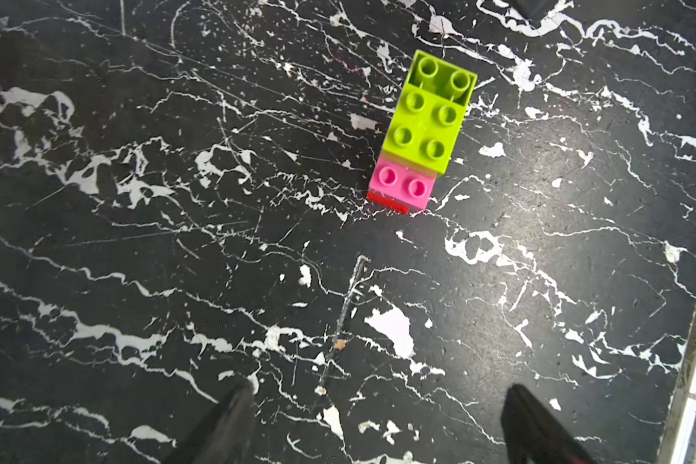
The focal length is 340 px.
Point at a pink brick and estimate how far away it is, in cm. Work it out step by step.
Position in the image: (400, 182)
Edges: (374, 172), (429, 194)
Span in pixels = √((429 − 374)² + (194 − 172)²) = 59 px
Actual span ≈ 3.0 cm
Distance from the camera = focal length × actual span ÷ span in pixels = 340 × 3.0 ÷ 59 = 17.3 cm
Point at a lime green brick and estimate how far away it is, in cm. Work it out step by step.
Position in the image: (437, 88)
Edges: (412, 162), (447, 63)
Span in pixels = √((447 − 412)² + (162 − 63)²) = 105 px
Actual span ≈ 4.8 cm
Distance from the camera = focal length × actual span ÷ span in pixels = 340 × 4.8 ÷ 105 = 15.5 cm
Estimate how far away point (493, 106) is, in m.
0.26
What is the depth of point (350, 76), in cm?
25.7
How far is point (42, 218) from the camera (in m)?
0.24
